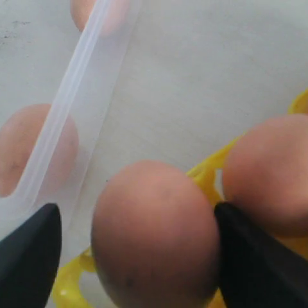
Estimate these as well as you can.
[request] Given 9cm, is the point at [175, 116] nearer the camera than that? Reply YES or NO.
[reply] NO
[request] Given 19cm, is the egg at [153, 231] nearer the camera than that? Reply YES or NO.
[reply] YES
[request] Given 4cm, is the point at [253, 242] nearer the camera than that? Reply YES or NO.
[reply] NO
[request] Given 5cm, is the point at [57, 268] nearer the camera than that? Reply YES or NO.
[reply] NO
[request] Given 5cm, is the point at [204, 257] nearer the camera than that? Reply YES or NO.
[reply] NO
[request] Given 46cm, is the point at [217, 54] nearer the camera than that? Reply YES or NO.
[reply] YES
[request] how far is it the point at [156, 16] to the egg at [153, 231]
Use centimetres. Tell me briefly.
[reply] Somewhere around 21cm.
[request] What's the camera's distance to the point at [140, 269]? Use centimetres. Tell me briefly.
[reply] Depth: 9cm.
